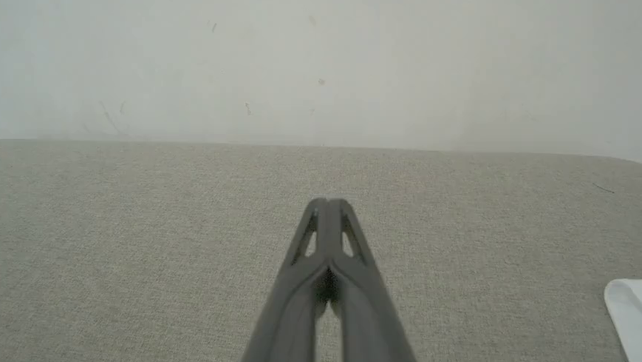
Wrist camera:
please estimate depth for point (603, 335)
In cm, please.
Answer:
The depth is 20.9 cm.
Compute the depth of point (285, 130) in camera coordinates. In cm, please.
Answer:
Looks like 62.1 cm.
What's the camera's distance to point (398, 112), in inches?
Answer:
Roughly 22.4 in.
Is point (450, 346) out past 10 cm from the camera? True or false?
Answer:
true
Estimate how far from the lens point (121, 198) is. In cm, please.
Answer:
It's roughly 38.2 cm from the lens.
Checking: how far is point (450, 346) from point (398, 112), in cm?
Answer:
It comes to 41.6 cm.
